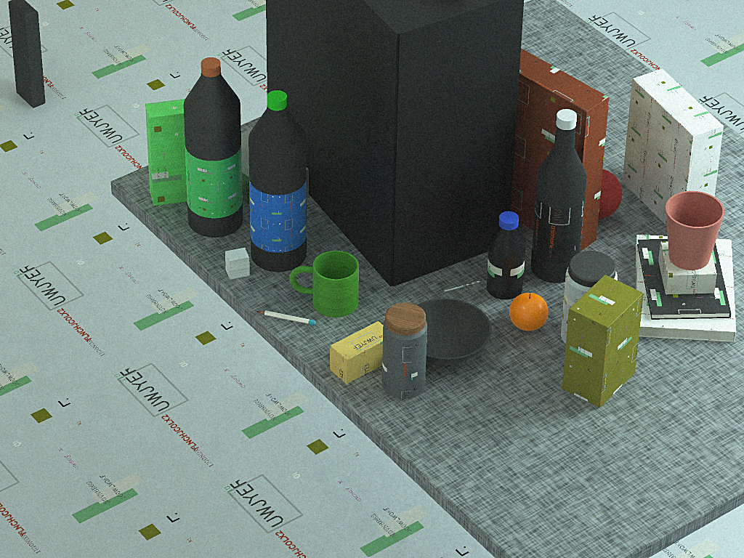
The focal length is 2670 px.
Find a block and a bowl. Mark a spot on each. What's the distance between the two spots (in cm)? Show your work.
Block: pixel (237, 263), depth: about 415.7 cm
Bowl: pixel (454, 330), depth: about 408.3 cm
Offset across the image: about 35.1 cm
Depth offset = 415.7 - 408.3 = 7.4 cm
Straight-line distance = sqrt(offset across the image^2 + depth offset^2) = sqrt(35.1^2 + 7.4^2) = 35.9 cm
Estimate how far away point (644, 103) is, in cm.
422.8
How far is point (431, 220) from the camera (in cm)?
412.3
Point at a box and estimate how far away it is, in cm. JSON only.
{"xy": [668, 142], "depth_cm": 419.8}
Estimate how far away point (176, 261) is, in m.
5.431
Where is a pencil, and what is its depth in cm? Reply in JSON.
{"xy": [288, 317], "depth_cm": 410.0}
